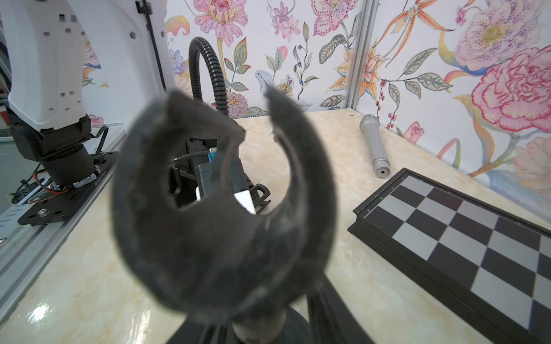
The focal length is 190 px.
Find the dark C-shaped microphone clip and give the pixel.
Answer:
(223, 214)

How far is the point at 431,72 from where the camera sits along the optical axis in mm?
447

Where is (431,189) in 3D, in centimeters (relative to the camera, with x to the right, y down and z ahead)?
(24.5, 3.5, 29.0)

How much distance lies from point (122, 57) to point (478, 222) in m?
0.426

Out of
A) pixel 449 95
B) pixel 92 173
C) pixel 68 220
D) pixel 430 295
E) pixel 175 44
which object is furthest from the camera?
pixel 175 44

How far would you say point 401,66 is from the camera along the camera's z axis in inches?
20.38

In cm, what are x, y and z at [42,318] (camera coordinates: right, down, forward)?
(-23.7, 15.1, 20.2)

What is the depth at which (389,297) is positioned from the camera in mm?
213

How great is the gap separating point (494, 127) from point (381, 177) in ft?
0.715

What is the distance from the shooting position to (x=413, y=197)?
279 millimetres

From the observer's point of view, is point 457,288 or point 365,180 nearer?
point 457,288

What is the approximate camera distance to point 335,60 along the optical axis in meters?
0.650

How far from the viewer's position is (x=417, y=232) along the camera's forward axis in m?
0.234

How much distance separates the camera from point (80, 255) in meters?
0.259

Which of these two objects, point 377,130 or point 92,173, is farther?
point 377,130

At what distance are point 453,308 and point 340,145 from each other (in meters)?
0.332

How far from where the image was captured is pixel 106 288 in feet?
0.735

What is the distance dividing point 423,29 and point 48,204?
82.7cm
